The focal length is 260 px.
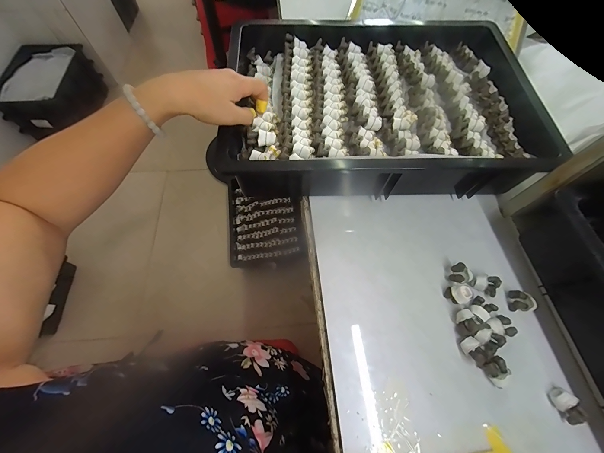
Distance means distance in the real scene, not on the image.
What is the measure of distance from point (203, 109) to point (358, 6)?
1.729ft

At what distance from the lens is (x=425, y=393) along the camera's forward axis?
29.5 cm

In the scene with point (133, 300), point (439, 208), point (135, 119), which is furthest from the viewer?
point (133, 300)

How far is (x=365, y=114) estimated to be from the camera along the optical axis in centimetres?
37.3

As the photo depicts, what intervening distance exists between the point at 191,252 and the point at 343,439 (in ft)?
3.356

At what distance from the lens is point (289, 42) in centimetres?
43.8

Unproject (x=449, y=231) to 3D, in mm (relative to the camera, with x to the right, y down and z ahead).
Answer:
(220, 7, 386)

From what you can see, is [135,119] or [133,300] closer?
[135,119]

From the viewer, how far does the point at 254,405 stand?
1.194 feet

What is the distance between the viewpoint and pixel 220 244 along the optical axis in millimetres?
1169

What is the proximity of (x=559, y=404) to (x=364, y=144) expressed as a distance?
0.369 metres

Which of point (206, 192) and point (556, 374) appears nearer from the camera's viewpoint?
point (556, 374)

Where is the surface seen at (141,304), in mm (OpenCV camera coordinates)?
(-640, 309, 1028)

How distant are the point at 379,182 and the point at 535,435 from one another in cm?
33.5

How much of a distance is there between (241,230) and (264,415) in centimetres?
90.6

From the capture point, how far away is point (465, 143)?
365mm

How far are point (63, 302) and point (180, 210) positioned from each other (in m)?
0.582

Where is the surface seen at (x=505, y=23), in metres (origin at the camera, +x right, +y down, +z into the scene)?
(0.434, -0.434, 0.554)

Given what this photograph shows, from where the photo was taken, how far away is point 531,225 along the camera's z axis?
350 mm

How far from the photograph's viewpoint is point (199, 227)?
118.5 centimetres

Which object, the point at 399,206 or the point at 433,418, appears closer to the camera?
the point at 433,418

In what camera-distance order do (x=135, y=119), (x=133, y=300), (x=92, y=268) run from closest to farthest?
1. (x=135, y=119)
2. (x=133, y=300)
3. (x=92, y=268)

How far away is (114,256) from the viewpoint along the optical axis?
1.232 meters
